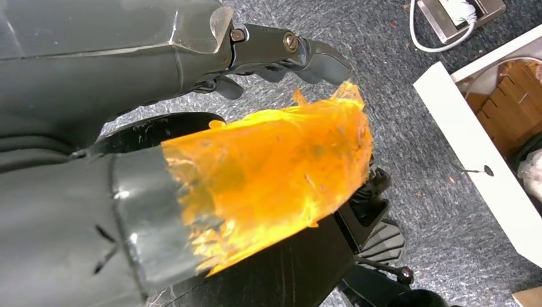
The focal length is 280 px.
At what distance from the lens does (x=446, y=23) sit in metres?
0.472
